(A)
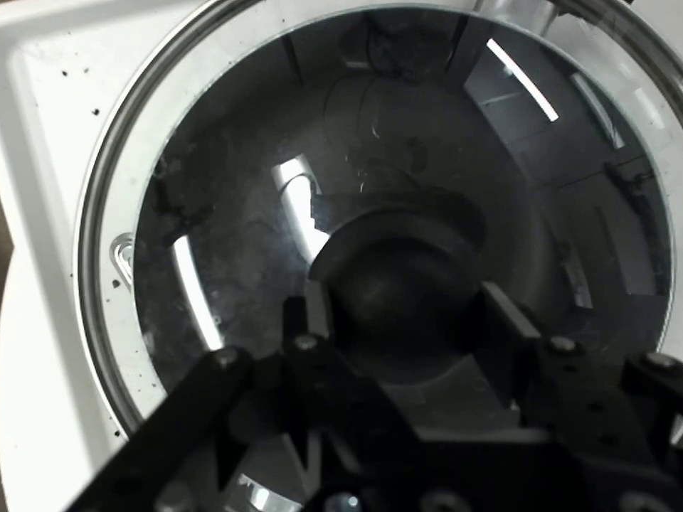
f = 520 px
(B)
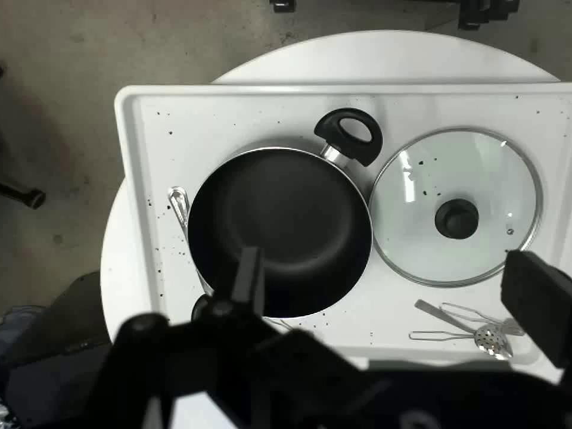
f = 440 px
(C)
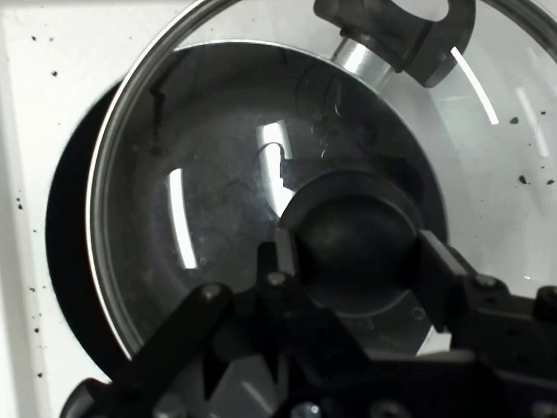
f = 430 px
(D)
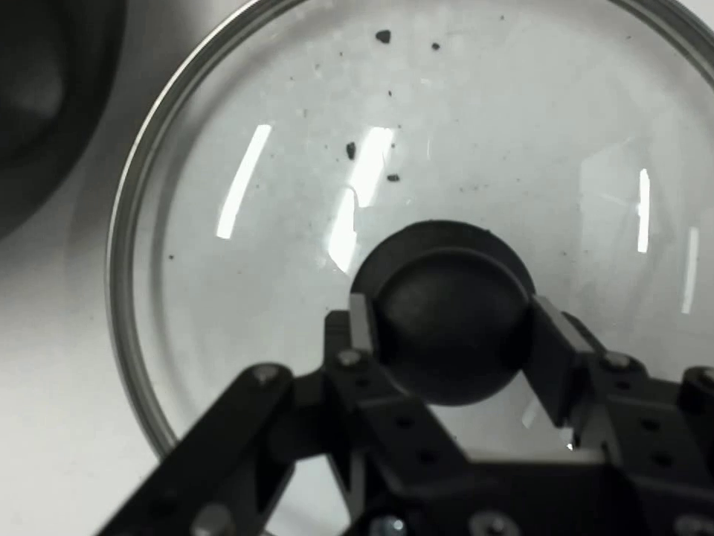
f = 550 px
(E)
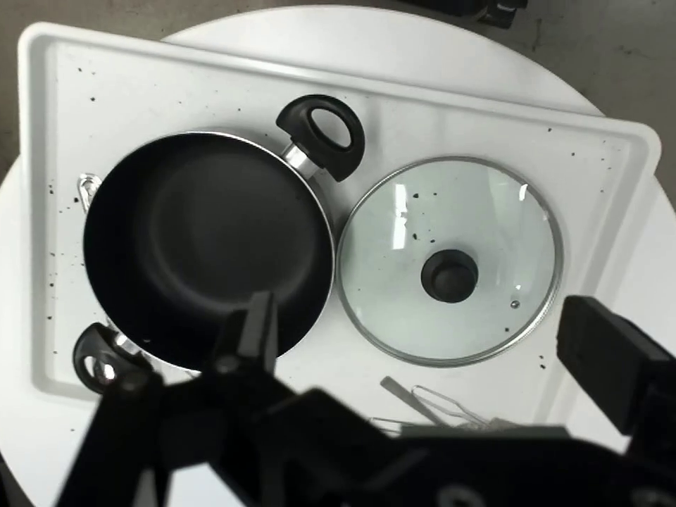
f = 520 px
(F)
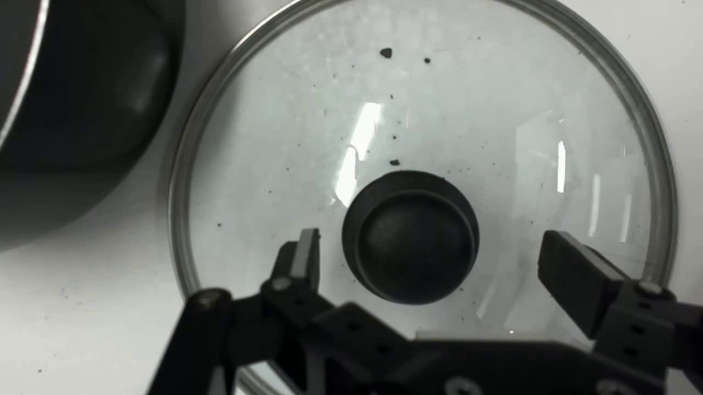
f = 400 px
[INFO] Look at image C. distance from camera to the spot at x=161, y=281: 22.3 cm
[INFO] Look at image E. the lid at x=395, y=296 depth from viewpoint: 60.9 cm
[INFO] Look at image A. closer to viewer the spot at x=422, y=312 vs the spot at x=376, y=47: The spot at x=422, y=312
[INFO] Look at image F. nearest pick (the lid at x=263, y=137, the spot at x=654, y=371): The spot at x=654, y=371
